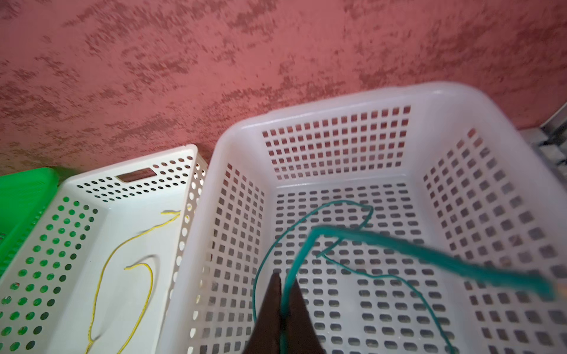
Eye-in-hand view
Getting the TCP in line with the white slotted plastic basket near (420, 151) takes sixteen centimetres to the right and one centimetre up.
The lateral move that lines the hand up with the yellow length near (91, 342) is twenty-four centimetres to the left.
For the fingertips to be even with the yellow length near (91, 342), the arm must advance seven centimetres.
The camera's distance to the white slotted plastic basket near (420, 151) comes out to twenty-three centimetres.
